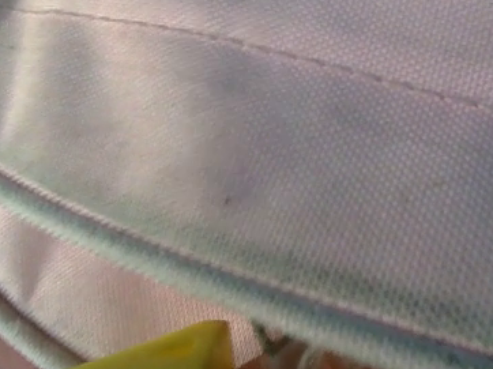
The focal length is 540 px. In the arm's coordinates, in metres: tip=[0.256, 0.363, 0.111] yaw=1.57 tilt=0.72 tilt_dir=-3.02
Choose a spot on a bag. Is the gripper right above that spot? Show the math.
Bag: pixel (382, 89)
Spot straight below the gripper: (323, 347)
Offset right in the image ≈ 0.012 m
Offset up in the image ≈ 0.042 m
Image right, in the arm's axes = (cos(yaw), sin(yaw)) = (cos(1.57), sin(1.57)) = (0.001, 1.000)
Image up, in the arm's axes = (-sin(yaw), cos(yaw)) = (-1.000, 0.001)
Move = offset right × image right + offset up × image up = 0.012 × (0.001, 1.000) + 0.042 × (-1.000, 0.001) = (-0.042, 0.012) m
Goal = tip + move = (0.256, 0.363) + (-0.042, 0.012) = (0.214, 0.375) m
Distance to move = √((-0.042)² + 0.012²) = 0.044 m
Lined up (within 0.02 m)? 0.044 ≥ 0.02, so no
